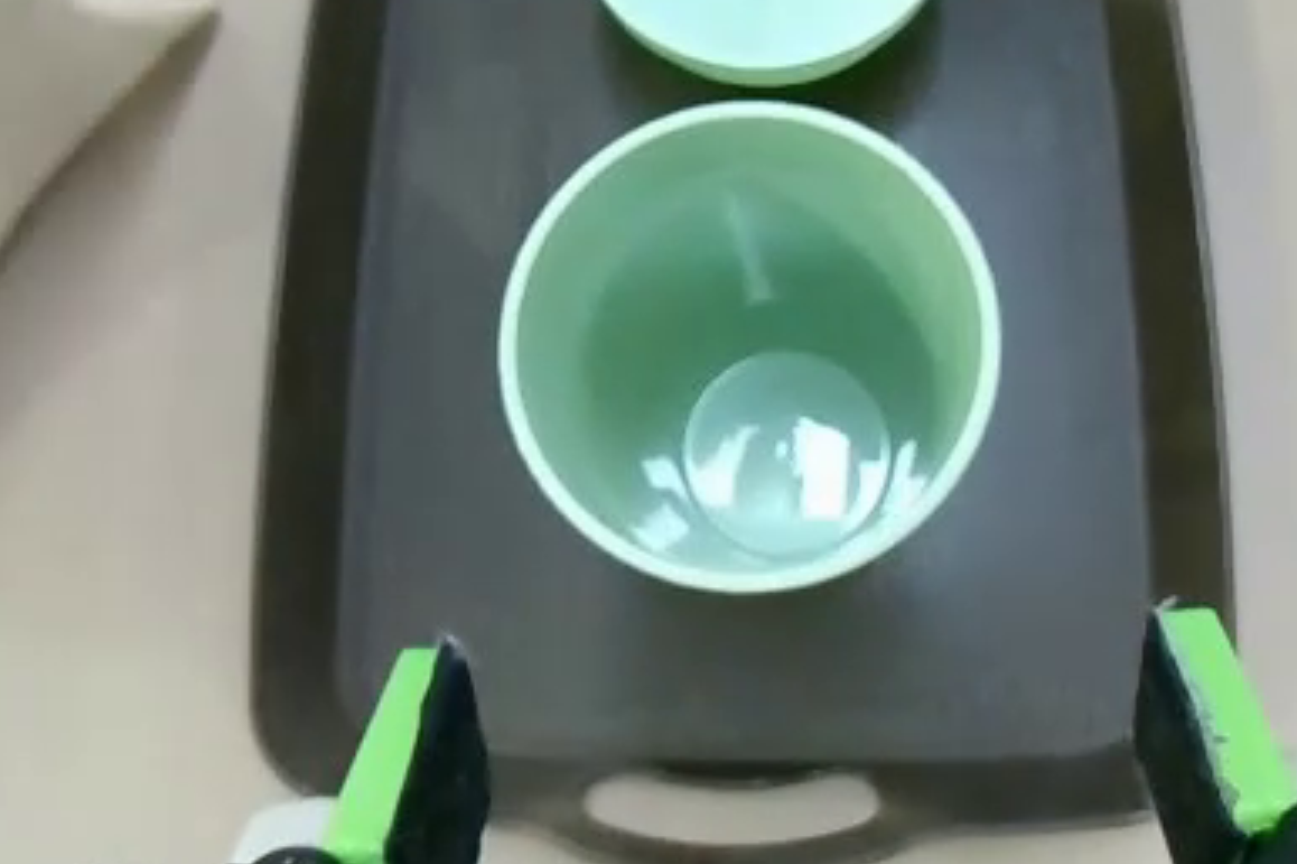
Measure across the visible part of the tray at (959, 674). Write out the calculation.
Real span ≈ 28.4 cm
Edge pixels: (282, 241), (1202, 276)
Apparent span = sqrt((1202 - 282)^2 + (276 - 241)^2) = 921 px
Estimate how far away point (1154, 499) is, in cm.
34.8
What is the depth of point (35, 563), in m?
0.374
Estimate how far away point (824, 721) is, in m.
0.339
